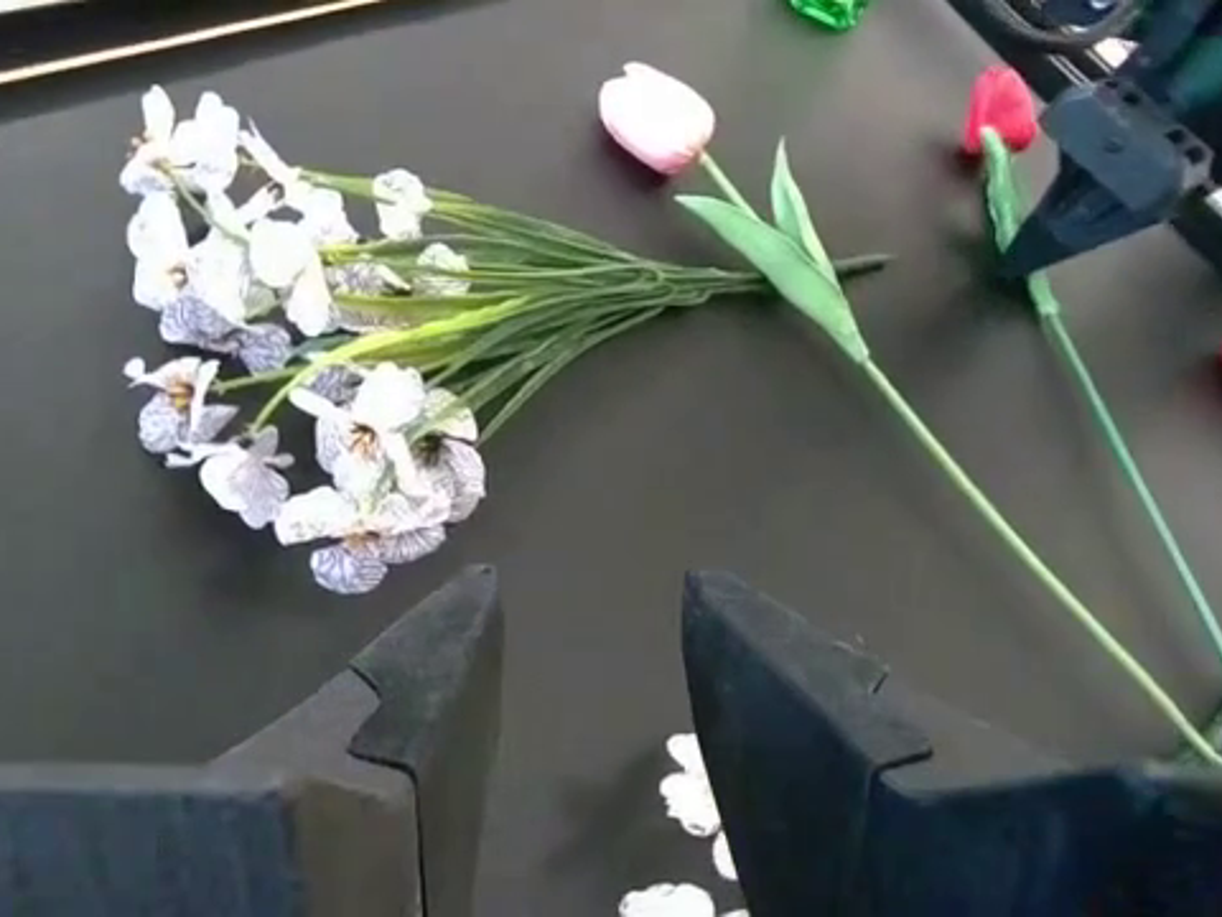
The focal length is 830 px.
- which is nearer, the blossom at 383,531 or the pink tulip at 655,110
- The blossom is in front.
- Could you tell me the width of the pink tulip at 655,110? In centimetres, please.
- 4.5 cm wide.
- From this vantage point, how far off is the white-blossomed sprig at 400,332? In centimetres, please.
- Somewhere near 21.4 cm.
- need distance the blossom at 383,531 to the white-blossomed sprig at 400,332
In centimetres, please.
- Estimated: 5.2 cm.
